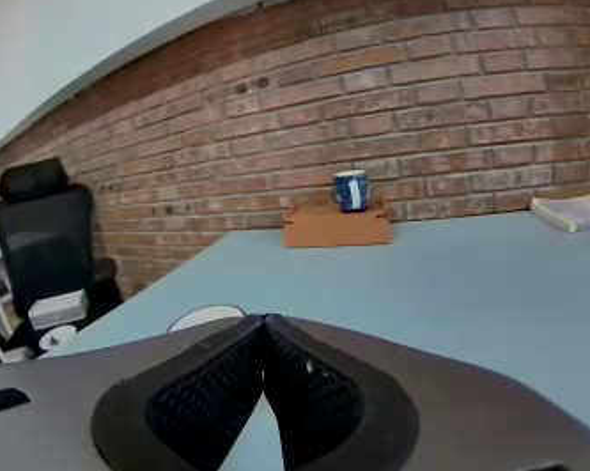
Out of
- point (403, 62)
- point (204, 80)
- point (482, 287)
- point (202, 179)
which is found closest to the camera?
point (482, 287)

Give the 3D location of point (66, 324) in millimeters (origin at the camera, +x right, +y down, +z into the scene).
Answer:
(-974, 436, 926)

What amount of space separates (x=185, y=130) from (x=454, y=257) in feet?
2.737

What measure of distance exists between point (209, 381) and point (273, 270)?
48.5 centimetres

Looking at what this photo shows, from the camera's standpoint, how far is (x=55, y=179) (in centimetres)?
93.0

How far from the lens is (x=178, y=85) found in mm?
745

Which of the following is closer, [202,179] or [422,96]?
[422,96]

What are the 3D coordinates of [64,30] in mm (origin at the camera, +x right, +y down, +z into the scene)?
(-927, -800, 645)

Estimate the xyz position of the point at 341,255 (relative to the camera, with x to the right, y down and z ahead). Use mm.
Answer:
(97, 44, 573)

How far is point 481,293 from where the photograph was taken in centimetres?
36.6

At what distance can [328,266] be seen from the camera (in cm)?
54.0

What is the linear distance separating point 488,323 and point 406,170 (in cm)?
44.8

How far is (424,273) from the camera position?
453 millimetres

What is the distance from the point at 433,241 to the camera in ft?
1.845

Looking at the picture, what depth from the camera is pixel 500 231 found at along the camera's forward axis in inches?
20.95

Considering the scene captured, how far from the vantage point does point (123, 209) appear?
101.4 centimetres

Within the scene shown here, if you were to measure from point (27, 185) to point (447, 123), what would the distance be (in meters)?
1.626

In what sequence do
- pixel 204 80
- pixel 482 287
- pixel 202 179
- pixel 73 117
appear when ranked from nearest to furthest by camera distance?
1. pixel 482 287
2. pixel 204 80
3. pixel 202 179
4. pixel 73 117

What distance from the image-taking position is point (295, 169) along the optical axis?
0.740 meters

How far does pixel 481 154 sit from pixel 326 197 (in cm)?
41.7

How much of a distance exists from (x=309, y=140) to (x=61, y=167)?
1142mm

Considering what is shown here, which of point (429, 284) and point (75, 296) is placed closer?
point (429, 284)

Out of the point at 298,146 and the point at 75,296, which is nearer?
the point at 298,146
